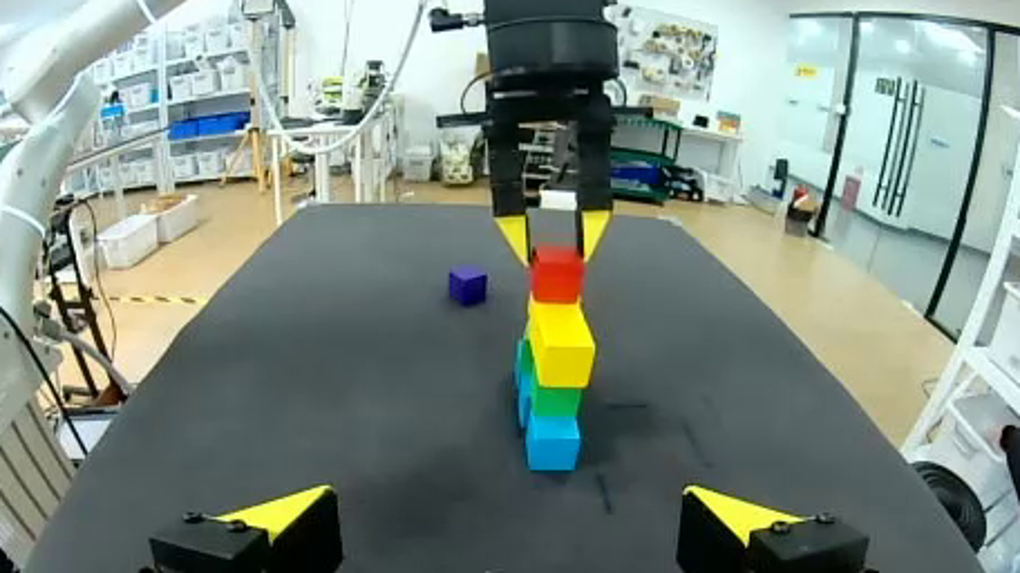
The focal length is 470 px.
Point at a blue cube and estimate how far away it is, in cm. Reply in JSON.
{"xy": [553, 439], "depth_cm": 28.9}
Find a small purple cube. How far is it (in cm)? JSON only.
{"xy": [464, 278], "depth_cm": 47.7}
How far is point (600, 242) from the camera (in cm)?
68.8
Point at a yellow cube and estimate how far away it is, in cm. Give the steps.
Location: (564, 350)
Opposite edges: (533, 345), (593, 345)
Size in pixels = 593 − 533 = 60 px
Actual size ≈ 3.5 cm
Depth = focal length × actual size ÷ size in pixels = 470 × 3.5 ÷ 60 = 27.4 cm
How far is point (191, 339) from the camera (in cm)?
38.1
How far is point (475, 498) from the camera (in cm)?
27.6
